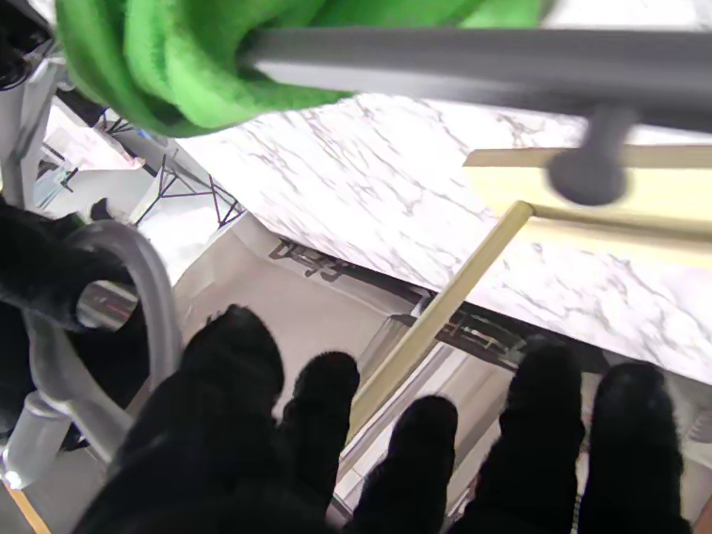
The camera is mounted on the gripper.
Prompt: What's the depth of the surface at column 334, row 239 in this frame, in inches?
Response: ~30.3 in

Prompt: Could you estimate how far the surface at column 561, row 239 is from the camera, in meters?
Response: ~0.354 m

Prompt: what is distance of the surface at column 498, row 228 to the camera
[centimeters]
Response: ~34.1 cm

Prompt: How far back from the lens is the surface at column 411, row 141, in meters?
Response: ~0.401 m

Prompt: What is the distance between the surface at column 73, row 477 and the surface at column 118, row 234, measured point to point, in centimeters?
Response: ~87.0 cm

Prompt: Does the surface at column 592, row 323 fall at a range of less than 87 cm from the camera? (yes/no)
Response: yes

